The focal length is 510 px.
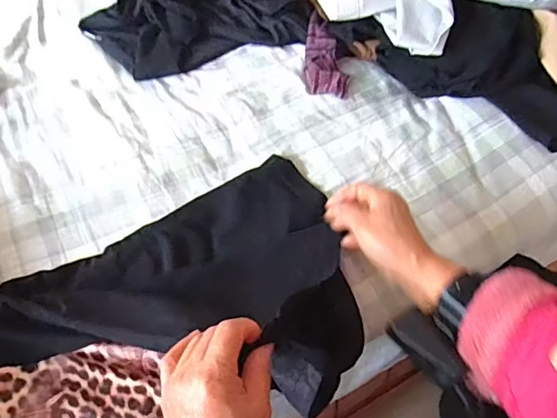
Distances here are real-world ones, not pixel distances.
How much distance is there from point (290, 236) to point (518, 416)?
0.306m

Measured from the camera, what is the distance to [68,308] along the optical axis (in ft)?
1.735

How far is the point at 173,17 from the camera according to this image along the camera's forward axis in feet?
2.623

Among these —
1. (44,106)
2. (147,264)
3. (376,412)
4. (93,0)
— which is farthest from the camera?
(376,412)

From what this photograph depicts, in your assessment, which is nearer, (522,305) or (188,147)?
(522,305)

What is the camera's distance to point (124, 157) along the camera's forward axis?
0.682 metres

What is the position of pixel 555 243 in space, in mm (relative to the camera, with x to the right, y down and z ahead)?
(406, 49, 711)

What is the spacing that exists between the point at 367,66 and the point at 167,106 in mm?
298

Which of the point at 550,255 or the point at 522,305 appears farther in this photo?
the point at 550,255

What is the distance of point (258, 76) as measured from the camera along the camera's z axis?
0.758 meters

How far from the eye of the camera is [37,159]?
0.696 metres

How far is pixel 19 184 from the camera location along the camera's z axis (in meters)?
0.670

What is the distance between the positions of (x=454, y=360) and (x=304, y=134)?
371 millimetres

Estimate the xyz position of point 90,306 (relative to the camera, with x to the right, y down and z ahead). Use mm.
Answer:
(-182, 96, 527)

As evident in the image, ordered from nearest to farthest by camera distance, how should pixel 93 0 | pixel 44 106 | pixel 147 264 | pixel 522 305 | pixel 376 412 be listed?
1. pixel 522 305
2. pixel 147 264
3. pixel 44 106
4. pixel 93 0
5. pixel 376 412

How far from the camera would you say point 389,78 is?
2.452 ft

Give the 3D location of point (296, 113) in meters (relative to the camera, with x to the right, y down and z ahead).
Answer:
(0.028, -0.131, 0.706)

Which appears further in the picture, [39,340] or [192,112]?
[192,112]

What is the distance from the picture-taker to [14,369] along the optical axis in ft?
1.715

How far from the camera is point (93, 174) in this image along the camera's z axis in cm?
67.3

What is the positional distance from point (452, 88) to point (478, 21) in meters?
0.093

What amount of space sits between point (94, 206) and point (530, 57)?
0.605 m

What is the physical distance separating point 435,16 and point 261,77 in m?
0.258
